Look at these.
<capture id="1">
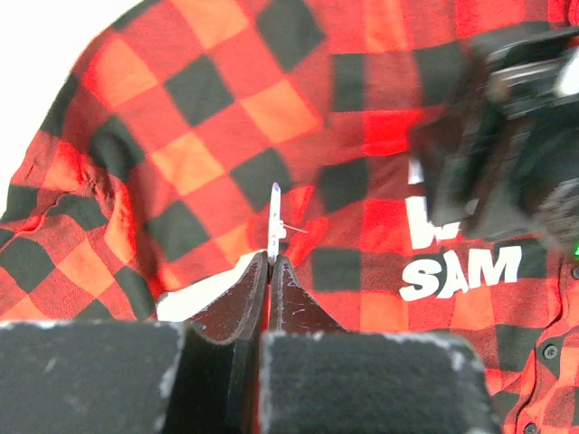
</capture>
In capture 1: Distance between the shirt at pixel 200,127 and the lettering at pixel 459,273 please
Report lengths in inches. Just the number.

8.7

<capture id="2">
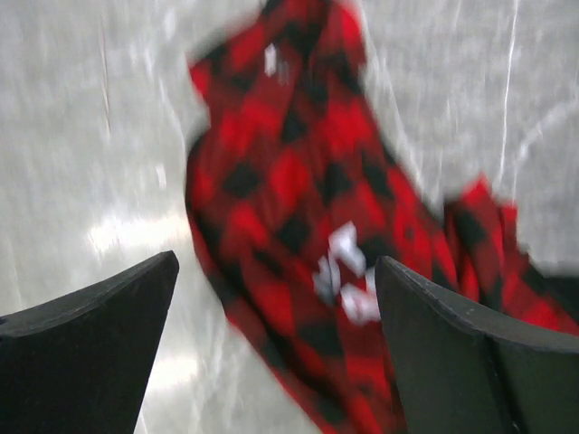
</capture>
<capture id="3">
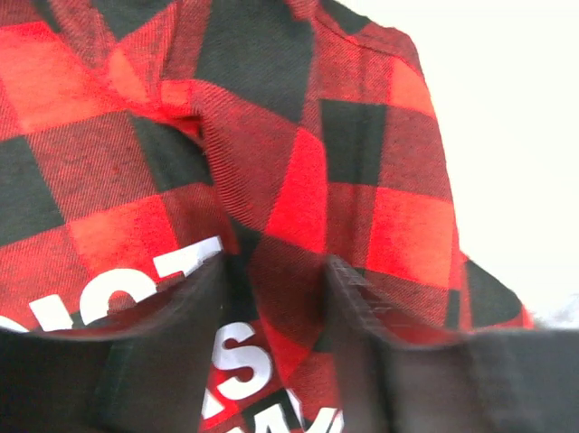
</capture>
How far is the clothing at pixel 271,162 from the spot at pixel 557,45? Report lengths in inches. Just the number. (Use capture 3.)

9.1

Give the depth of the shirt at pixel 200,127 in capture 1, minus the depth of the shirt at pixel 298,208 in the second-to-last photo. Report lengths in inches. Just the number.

-3.8

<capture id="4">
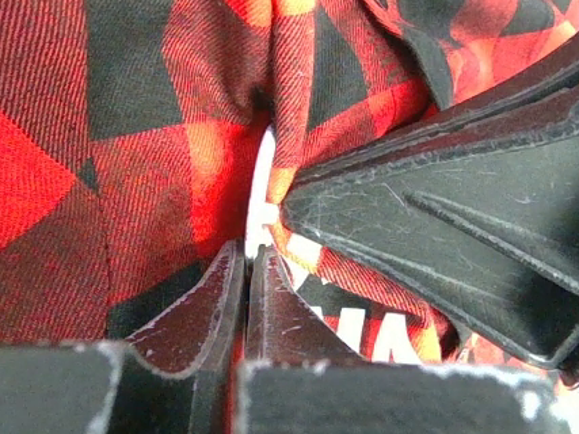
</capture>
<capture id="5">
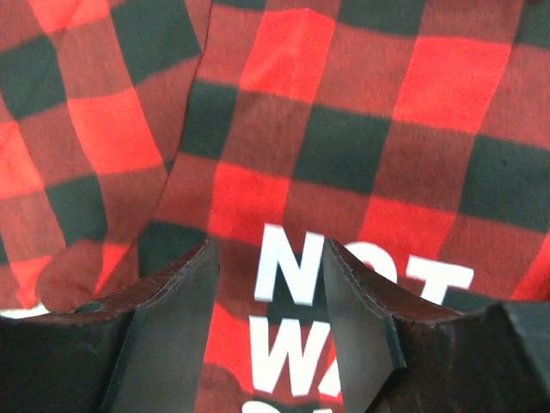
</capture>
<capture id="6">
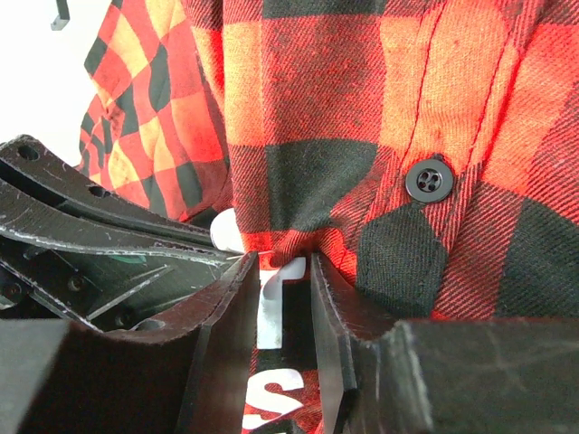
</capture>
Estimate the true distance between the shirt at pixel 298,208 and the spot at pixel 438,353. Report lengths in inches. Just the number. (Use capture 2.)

10.3

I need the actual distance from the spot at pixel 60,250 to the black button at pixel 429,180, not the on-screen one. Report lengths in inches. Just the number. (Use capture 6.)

6.3

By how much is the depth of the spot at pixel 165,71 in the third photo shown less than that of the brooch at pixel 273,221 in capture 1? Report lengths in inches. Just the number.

1.2

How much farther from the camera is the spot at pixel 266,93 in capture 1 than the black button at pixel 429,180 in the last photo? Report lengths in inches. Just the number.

5.7

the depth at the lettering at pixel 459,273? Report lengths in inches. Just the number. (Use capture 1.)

10.7

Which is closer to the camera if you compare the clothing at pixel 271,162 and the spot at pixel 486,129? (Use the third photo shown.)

clothing at pixel 271,162

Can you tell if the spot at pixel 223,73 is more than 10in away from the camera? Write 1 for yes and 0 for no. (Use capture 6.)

0

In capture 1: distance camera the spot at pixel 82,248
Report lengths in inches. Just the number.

10.5

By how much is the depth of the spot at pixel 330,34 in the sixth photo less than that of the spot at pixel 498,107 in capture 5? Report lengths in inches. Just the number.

1.9

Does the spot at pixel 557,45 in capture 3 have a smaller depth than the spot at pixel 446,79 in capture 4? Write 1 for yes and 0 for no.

0

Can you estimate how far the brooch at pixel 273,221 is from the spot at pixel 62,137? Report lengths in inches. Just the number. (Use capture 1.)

7.4

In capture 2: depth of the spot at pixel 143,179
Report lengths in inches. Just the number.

13.3

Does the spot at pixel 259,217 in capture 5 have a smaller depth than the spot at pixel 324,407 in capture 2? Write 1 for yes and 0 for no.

1

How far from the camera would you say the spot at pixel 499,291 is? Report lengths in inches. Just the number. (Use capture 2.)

13.4

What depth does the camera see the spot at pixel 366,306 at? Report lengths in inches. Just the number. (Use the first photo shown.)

11.1

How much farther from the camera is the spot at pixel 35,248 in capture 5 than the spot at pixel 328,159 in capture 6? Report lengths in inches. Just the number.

2.9

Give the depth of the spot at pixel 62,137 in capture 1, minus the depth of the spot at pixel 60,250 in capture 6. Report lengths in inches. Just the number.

3.4

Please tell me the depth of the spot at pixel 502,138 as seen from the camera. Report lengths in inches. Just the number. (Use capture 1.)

5.5

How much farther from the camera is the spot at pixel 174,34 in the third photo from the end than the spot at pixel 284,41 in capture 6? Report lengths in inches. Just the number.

0.8

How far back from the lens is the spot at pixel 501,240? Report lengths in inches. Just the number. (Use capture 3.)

9.5

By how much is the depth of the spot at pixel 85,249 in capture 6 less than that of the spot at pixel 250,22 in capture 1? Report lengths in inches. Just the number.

3.2

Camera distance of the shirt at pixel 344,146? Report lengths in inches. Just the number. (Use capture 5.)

6.2

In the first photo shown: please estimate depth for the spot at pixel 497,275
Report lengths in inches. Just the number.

10.7

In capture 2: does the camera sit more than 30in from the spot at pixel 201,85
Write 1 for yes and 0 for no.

0

